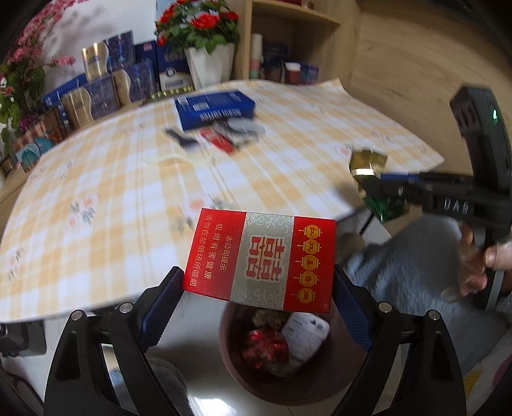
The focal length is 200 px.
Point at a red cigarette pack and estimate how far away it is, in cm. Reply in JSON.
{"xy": [260, 263], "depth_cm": 10.6}
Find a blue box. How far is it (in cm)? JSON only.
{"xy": [214, 109], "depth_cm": 31.6}
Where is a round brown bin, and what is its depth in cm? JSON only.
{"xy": [234, 362], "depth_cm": 23.4}
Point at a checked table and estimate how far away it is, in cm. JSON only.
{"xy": [96, 205], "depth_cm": 20.5}
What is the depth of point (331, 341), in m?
0.363
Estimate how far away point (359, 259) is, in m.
0.427
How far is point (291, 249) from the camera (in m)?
0.107
